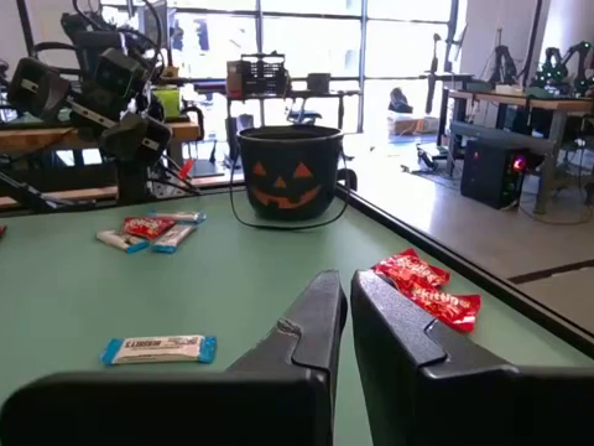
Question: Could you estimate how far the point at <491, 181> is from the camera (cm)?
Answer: approx. 324.7 centimeters

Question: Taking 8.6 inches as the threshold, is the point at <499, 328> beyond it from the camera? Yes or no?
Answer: yes

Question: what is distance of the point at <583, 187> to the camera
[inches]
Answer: approx. 133.7 inches

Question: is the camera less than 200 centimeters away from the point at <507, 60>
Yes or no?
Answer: no

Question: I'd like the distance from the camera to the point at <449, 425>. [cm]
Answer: approx. 5.1 centimeters

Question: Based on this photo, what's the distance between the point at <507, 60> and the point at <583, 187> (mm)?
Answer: approx. 1290 millimeters

